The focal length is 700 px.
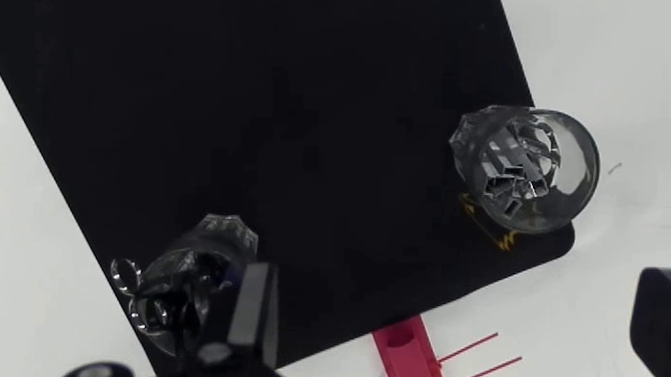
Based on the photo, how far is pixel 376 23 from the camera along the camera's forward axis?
1.727ft

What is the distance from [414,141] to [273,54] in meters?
0.128

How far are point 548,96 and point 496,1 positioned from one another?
0.277 feet

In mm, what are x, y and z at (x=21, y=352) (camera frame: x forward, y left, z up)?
(581, 264, -138)

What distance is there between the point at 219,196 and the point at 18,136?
0.525ft

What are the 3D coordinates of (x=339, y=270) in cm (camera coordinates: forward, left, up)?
(56.9, -0.3, -6.7)

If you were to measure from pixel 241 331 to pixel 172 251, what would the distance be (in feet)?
1.080

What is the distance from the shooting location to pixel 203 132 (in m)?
0.540

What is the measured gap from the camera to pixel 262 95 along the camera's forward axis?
1.756ft

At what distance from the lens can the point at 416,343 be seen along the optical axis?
569 millimetres

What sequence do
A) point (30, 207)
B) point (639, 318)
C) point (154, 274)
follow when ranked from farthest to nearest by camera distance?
point (30, 207) > point (154, 274) > point (639, 318)

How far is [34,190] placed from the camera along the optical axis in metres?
0.551

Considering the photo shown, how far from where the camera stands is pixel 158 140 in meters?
0.541

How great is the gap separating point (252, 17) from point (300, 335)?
0.259 metres

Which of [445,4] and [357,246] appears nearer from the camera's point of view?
[445,4]

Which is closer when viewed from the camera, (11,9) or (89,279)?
(11,9)

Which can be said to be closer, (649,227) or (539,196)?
(539,196)

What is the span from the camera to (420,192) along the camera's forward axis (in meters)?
0.557

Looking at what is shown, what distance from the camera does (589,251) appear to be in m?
0.578

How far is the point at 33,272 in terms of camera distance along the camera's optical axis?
56.6cm

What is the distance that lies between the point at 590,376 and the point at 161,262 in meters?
0.391

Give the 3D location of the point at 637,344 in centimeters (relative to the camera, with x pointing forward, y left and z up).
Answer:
(16.3, -7.1, -3.7)

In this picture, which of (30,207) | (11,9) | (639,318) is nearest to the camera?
(639,318)
